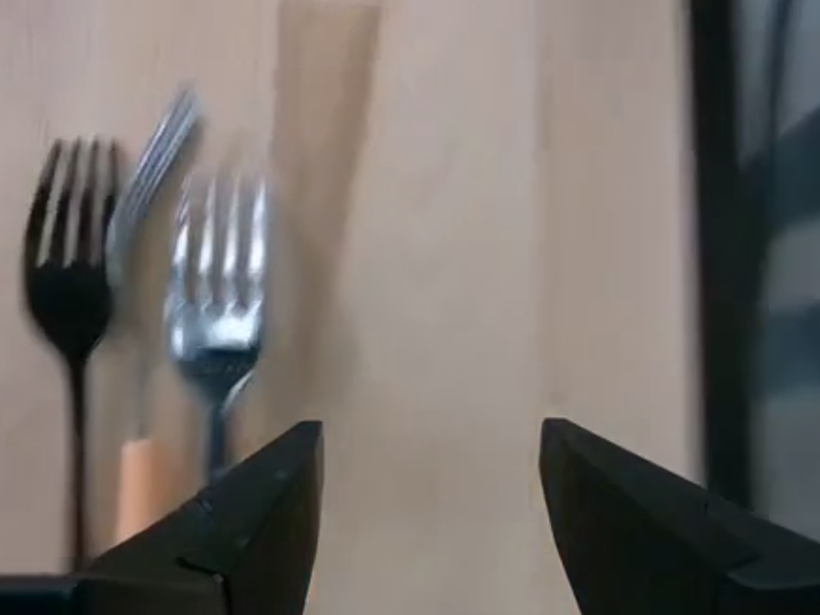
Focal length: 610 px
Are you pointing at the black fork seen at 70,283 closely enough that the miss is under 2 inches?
No
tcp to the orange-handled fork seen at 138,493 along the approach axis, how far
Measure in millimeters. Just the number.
36
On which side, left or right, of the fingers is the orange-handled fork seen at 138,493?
left
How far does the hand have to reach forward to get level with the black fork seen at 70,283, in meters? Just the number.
0.060
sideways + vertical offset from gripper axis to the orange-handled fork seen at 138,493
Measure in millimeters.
left: 73; down: 34
